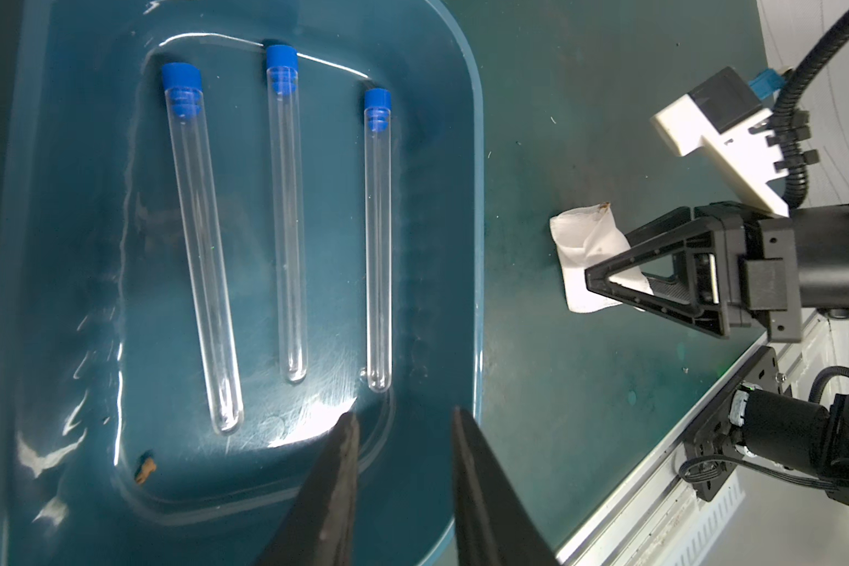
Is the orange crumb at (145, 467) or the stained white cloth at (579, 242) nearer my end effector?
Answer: The orange crumb.
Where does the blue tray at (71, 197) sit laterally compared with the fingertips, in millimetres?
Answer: Left 114 millimetres.
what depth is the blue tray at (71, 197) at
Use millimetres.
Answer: Approximately 125 millimetres.
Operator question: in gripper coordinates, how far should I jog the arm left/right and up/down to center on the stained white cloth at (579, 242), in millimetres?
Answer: Right 130 millimetres, down 43 millimetres.
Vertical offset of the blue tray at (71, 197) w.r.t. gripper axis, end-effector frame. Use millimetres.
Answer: Up 41 millimetres.
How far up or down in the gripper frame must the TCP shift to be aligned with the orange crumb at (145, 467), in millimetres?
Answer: Down 69 millimetres.
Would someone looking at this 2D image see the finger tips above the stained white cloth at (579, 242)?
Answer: No.
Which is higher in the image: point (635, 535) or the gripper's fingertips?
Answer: The gripper's fingertips.
